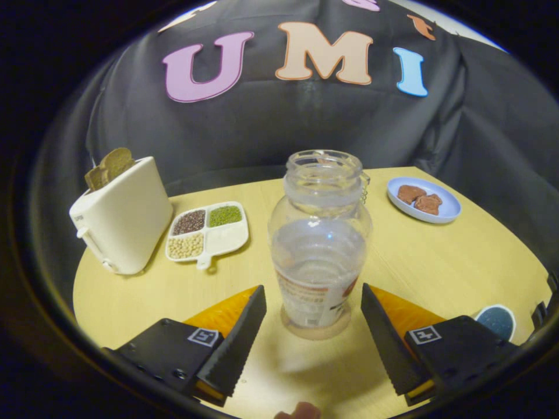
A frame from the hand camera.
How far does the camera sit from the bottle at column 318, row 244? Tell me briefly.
Somewhere near 96 millimeters.

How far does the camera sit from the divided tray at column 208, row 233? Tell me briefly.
Somewhere near 318 millimeters.

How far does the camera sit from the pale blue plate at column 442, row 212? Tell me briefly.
Somewhere near 315 millimeters.

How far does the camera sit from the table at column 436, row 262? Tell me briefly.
Somewhere near 218 millimeters.

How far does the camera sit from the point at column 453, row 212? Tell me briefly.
Somewhere near 296 millimeters.

